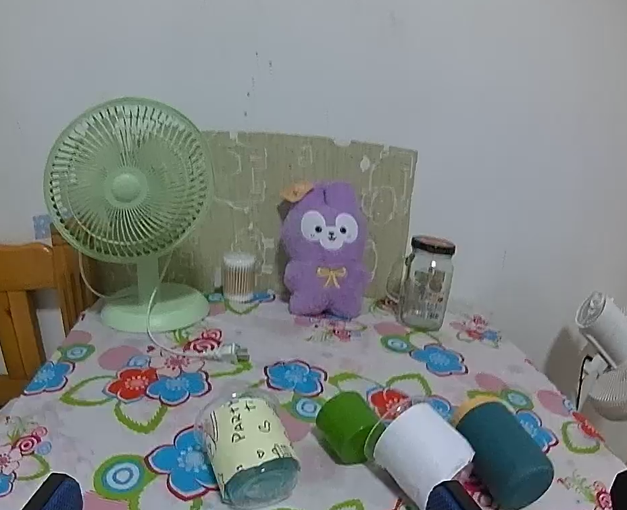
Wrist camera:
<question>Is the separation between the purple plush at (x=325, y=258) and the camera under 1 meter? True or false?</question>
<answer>true</answer>
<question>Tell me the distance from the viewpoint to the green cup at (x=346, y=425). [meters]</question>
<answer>0.331 meters</answer>
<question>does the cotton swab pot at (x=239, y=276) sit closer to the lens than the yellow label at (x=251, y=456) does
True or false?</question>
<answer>false</answer>
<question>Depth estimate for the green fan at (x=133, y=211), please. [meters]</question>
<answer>0.470 meters</answer>
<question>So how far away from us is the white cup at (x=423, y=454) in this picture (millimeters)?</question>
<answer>284 millimeters</answer>
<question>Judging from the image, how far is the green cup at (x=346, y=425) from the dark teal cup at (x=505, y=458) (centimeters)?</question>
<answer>14.4 centimeters</answer>
